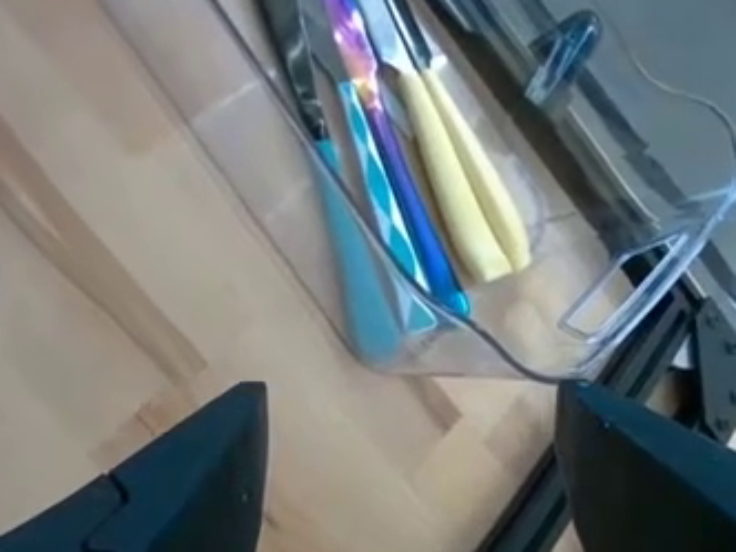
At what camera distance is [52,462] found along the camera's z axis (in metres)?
0.253

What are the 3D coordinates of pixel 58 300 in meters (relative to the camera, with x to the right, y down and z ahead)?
(-0.115, 0.009, 0.266)

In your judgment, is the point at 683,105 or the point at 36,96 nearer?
the point at 36,96

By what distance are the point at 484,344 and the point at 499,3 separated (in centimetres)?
18.7

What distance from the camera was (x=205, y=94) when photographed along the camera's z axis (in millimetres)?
313

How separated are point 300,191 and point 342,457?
0.118m

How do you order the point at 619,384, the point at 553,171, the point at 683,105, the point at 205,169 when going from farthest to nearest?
the point at 683,105, the point at 553,171, the point at 619,384, the point at 205,169

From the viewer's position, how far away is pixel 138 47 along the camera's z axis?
30.3 centimetres

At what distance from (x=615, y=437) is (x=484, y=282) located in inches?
10.33

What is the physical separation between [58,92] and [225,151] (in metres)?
0.069

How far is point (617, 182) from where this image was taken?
399 mm

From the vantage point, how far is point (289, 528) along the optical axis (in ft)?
0.945

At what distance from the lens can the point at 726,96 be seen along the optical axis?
1969mm

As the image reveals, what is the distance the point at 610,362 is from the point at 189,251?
0.731 feet

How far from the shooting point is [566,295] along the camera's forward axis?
1.253 feet

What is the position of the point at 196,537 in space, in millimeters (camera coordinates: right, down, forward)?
(-17, 26, 70)

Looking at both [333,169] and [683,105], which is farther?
[683,105]

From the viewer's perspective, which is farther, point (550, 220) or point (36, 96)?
point (550, 220)

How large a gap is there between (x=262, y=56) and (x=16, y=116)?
0.110 m

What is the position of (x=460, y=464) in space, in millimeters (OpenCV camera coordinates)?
(42, 87, 333)

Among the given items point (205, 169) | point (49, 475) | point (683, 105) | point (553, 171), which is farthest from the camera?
point (683, 105)

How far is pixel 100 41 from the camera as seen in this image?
29.6 centimetres

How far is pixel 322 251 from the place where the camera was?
323mm
